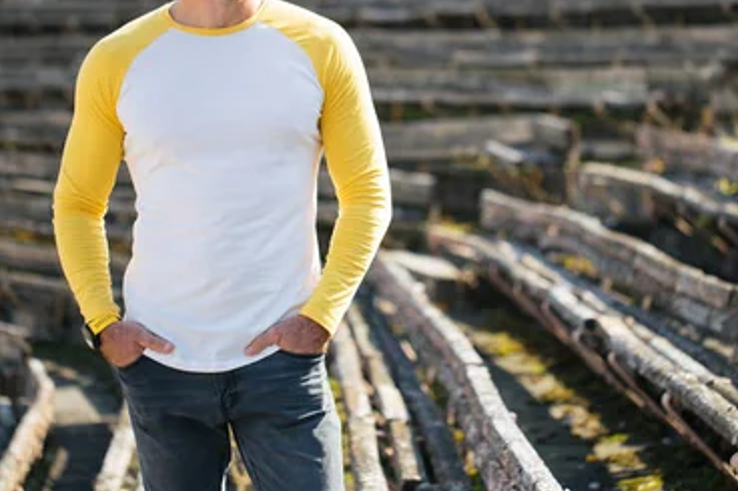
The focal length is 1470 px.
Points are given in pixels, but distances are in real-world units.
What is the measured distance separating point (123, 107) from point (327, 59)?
1.61ft

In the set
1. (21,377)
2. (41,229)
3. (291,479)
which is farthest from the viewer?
(41,229)

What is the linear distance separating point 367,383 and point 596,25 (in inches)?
299

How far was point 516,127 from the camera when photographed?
38.5ft

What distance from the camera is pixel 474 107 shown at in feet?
42.7

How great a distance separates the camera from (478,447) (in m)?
5.30

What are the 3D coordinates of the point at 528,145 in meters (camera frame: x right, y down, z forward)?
(1.26, -0.79, 11.60)

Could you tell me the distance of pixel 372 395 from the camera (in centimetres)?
689

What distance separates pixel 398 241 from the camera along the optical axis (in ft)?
35.5

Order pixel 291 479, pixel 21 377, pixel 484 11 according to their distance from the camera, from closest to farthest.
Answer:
pixel 291 479
pixel 21 377
pixel 484 11

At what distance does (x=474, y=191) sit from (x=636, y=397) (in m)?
5.22

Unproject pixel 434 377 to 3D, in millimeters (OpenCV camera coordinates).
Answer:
(333, 675, 7523)

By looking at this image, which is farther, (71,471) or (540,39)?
(540,39)

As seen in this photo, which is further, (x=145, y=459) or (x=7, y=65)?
(x=7, y=65)

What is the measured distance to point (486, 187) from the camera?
11345 millimetres

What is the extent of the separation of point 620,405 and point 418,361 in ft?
4.78

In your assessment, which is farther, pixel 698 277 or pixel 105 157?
pixel 698 277

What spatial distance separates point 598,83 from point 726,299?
6412 mm

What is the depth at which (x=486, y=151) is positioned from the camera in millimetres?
11772

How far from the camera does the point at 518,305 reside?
9.17 metres

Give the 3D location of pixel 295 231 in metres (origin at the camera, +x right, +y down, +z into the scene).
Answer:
(-0.17, -0.03, 3.39)

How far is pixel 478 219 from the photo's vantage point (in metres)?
11.2

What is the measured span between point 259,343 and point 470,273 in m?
6.29
